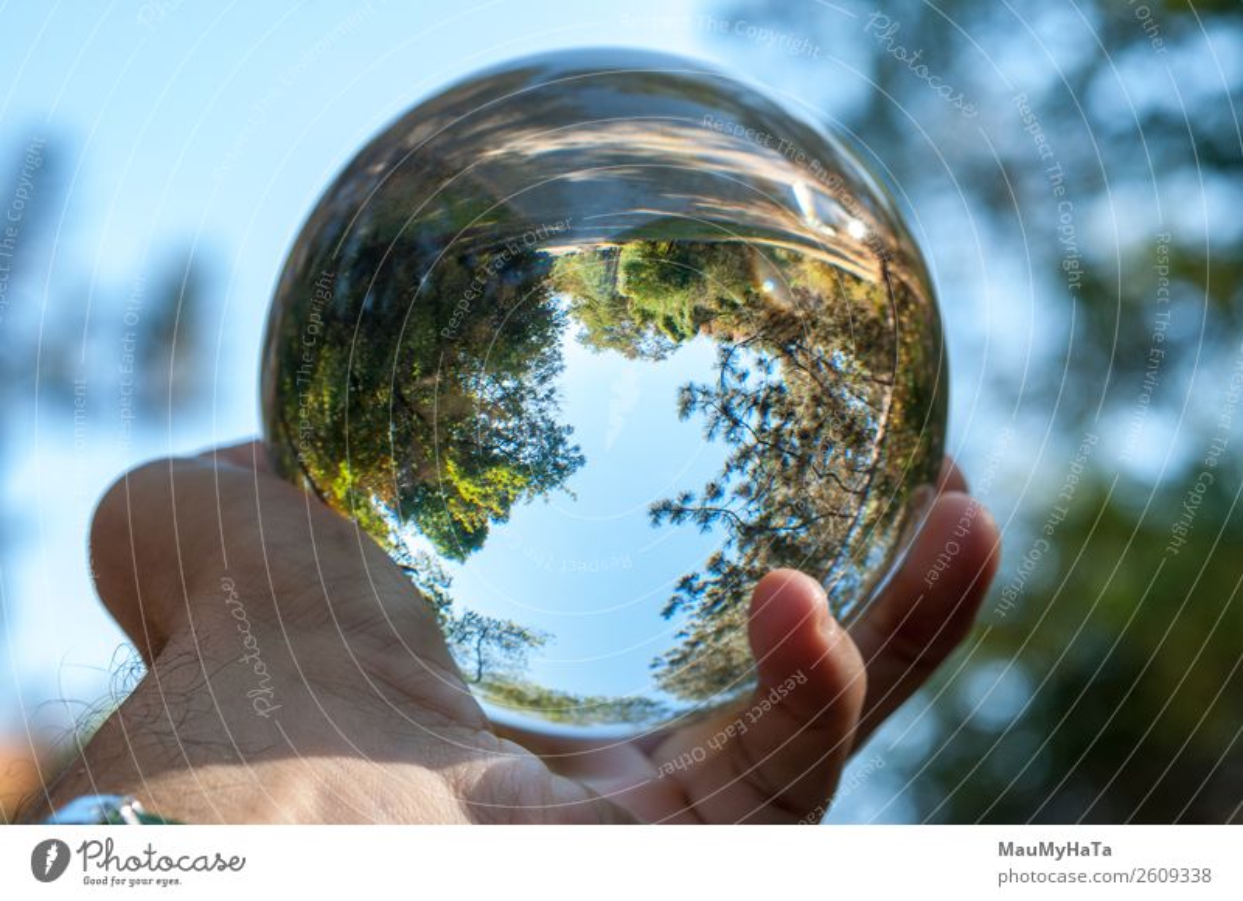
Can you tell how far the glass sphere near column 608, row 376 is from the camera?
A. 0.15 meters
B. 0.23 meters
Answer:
B
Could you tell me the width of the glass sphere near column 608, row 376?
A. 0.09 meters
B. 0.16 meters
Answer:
A
